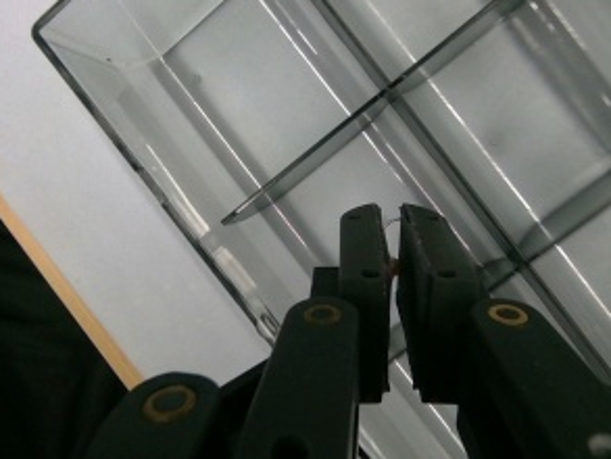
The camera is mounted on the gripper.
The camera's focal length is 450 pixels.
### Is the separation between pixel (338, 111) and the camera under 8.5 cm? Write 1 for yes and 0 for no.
0

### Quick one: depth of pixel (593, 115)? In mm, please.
126

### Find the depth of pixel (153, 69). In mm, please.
151

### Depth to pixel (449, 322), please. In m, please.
0.071

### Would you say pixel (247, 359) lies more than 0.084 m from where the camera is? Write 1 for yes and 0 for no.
1

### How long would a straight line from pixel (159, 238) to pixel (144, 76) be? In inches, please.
2.1

